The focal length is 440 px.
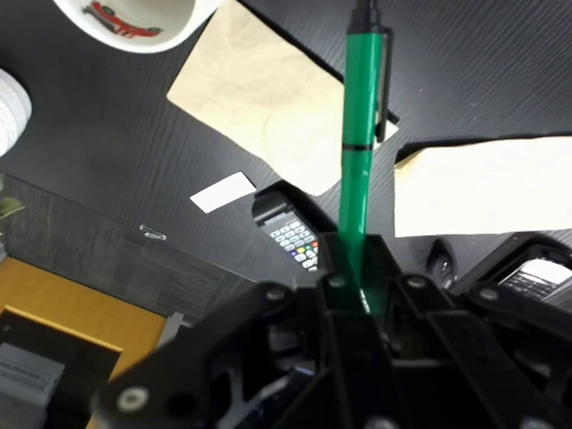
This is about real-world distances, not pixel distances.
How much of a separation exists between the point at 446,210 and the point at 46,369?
7.036 ft

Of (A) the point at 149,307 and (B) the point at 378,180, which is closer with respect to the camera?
(B) the point at 378,180

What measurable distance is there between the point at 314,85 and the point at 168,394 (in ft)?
0.969

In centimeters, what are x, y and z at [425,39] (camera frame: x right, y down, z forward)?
(9.7, -12.2, 30.9)

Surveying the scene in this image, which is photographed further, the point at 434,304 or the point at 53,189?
the point at 53,189

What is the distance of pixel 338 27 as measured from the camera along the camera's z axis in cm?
31.3

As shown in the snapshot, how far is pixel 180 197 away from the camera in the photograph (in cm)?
45.3

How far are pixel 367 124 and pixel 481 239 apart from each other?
336 mm

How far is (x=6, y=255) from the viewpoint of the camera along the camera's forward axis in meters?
2.049

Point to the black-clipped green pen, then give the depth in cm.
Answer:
(356, 131), 14.4 cm

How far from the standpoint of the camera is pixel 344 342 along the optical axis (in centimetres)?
9.4

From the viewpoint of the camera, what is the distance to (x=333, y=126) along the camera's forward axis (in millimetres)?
366

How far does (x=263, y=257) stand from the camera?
49.7 centimetres

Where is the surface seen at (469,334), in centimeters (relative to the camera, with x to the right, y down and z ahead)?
(4.0, 2.7, 9.8)

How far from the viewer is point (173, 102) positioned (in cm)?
37.2

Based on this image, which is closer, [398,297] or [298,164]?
[398,297]

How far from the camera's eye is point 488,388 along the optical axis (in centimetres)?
7.9

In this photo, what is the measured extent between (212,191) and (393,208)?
179mm
